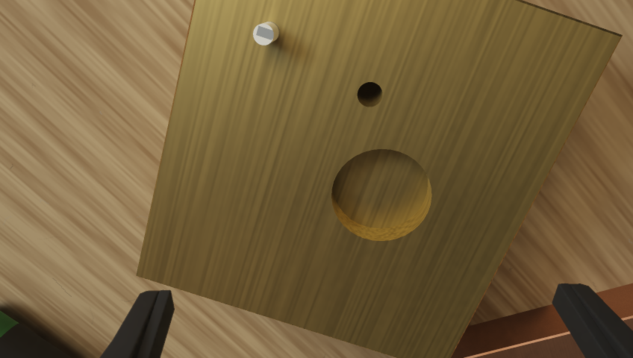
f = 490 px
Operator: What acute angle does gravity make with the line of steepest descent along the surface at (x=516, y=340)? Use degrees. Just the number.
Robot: 1
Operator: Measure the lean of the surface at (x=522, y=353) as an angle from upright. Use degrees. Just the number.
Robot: 90
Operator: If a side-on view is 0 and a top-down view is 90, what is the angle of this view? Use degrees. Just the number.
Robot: 69
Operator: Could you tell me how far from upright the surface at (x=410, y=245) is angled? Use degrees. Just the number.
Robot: 90
